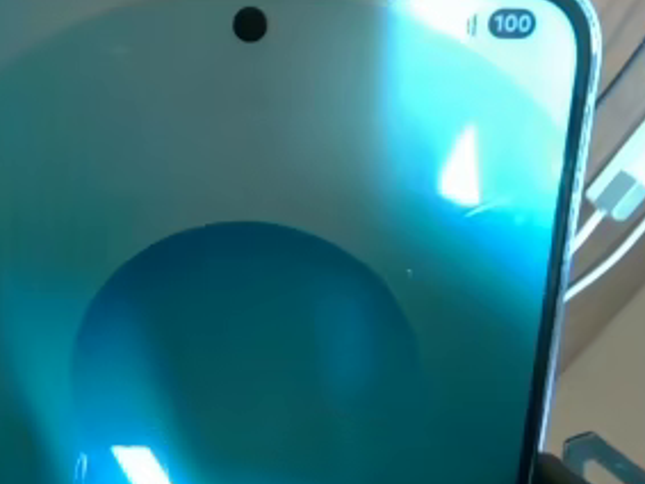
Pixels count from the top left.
Prompt: how far away is the spot at pixel column 108, row 106 from the camera in this shot
[cm]
Response: 7 centimetres

Prompt: please estimate depth for the spot at pixel column 500, row 12
[cm]
Response: 8 centimetres

Prompt: Estimate how far from the lens the spot at pixel column 384, row 1 is. [cm]
Response: 7 centimetres

